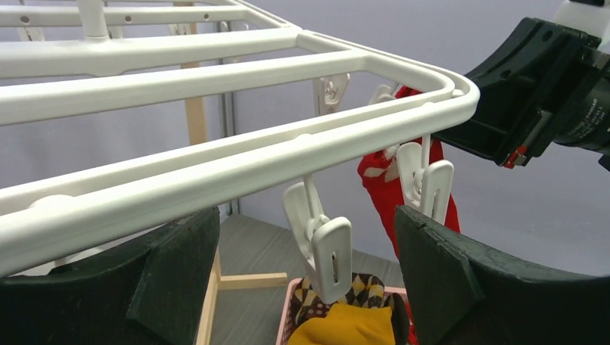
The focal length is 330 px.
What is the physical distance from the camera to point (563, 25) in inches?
9.14

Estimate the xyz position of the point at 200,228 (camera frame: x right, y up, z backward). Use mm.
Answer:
(-39, -21, -124)

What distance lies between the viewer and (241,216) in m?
0.842

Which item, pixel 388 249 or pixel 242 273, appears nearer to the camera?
pixel 242 273

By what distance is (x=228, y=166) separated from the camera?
9.9cm

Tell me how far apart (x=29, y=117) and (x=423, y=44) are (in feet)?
1.857

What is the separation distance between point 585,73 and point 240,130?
672 millimetres

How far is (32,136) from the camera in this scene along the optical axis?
16.64 inches

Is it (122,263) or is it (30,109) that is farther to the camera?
(30,109)

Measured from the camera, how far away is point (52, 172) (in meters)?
0.454

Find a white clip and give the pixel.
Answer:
(328, 252)

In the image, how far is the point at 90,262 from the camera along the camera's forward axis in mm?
80

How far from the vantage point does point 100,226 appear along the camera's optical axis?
0.080m

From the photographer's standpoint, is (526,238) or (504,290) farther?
(526,238)

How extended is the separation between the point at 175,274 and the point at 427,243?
3.15 inches

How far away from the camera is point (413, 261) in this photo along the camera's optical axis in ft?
0.389

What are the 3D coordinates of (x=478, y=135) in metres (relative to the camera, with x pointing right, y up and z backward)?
(0.136, 0.029, -0.252)

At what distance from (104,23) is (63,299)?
0.215m
